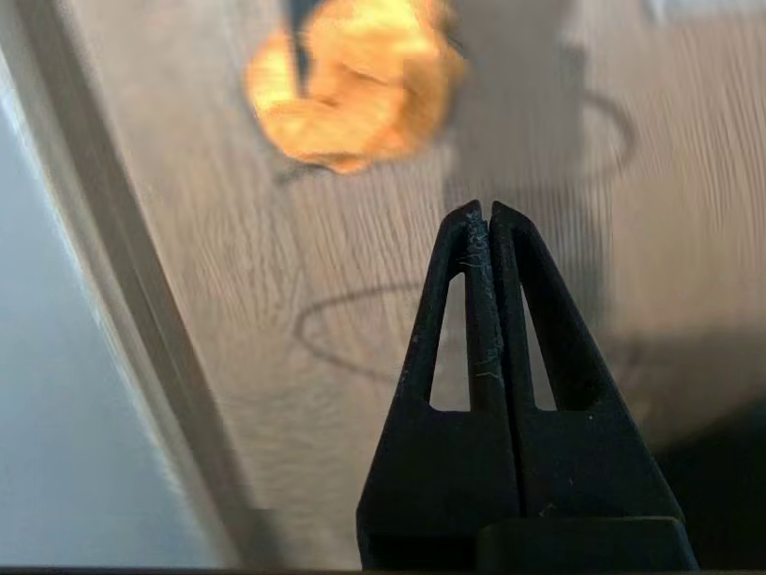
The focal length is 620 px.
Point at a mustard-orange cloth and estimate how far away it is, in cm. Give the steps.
Pixel: (384, 65)
Opposite edges: (312, 15), (437, 129)
Span in pixels = √((437 - 312)² + (129 - 15)²) = 169 px
Physical span ≈ 10.8 cm
Depth = focal length × physical span / span in pixels = 620 × 10.8 / 169 = 39.6 cm
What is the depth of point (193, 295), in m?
0.526
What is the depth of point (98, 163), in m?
0.445
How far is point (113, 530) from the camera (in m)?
0.448
